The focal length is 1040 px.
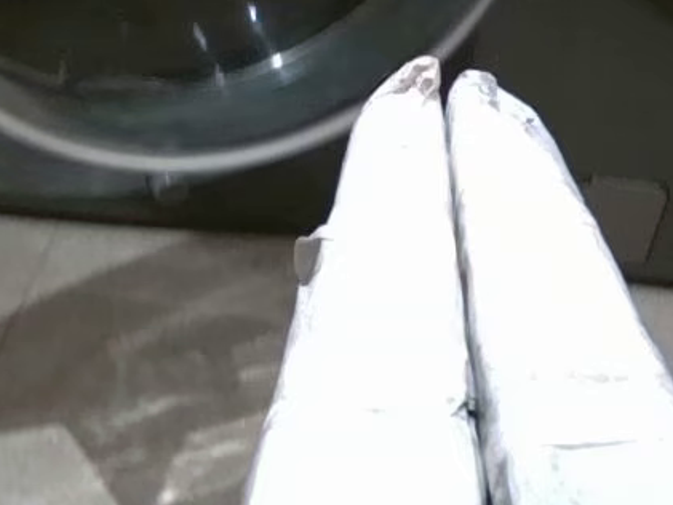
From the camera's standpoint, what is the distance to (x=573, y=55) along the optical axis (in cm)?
82.4

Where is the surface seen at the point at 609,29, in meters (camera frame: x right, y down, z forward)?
(0.214, -0.175, 0.797)

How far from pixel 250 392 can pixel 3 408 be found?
22.3 cm

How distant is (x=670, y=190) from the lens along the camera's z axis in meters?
0.921

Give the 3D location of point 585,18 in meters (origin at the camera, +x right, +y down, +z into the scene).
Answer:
(0.194, -0.183, 0.794)

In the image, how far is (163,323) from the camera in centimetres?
101.5

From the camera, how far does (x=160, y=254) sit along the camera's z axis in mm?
1070

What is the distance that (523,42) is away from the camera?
0.826 metres

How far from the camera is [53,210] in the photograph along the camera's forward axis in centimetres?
108.4

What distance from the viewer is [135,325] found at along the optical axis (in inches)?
39.97

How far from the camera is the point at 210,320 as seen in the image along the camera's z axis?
40.04 inches

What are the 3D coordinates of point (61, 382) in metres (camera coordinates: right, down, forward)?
(-0.254, 0.119, 0.973)

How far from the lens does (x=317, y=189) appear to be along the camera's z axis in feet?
3.335
